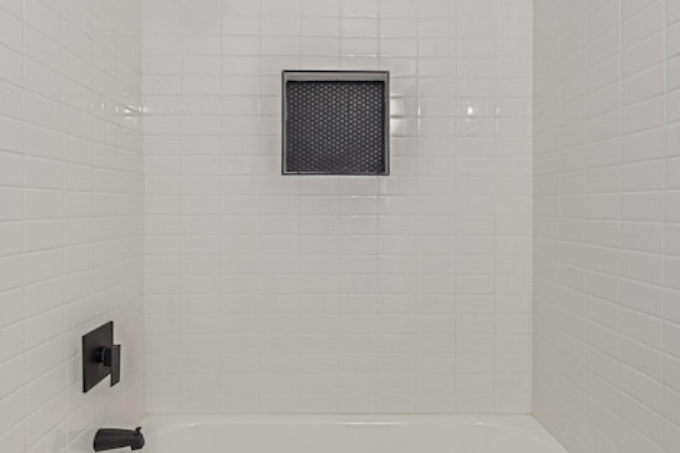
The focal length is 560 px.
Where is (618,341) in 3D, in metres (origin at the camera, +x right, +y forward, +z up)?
(0.67, 1.36, -0.27)

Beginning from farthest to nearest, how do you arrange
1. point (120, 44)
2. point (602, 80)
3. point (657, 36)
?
1. point (120, 44)
2. point (602, 80)
3. point (657, 36)

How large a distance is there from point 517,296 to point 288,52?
1.14m

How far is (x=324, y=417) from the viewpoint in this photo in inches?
75.2

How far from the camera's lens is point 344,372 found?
1936mm

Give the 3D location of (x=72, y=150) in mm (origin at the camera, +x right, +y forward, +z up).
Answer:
(-659, 1389, 187)

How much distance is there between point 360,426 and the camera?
1.88 m

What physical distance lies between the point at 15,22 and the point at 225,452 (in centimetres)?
141

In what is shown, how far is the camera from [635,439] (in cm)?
129

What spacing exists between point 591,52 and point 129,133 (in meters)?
1.37

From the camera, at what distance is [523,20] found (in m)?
1.91

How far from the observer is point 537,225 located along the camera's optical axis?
1.89m

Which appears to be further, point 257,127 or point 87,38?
point 257,127

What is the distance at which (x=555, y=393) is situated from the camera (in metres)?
1.75

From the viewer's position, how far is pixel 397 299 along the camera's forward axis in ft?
6.33

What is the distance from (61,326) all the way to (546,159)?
4.81 ft

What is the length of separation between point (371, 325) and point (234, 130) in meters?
0.81

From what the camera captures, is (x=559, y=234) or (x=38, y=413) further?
(x=559, y=234)

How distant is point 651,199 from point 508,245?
738 millimetres

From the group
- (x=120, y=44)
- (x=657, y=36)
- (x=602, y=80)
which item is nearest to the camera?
(x=657, y=36)

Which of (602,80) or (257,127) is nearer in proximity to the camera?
(602,80)

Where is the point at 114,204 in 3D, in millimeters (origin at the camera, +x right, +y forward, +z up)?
(-663, 1661, 66)

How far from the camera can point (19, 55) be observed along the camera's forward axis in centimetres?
113
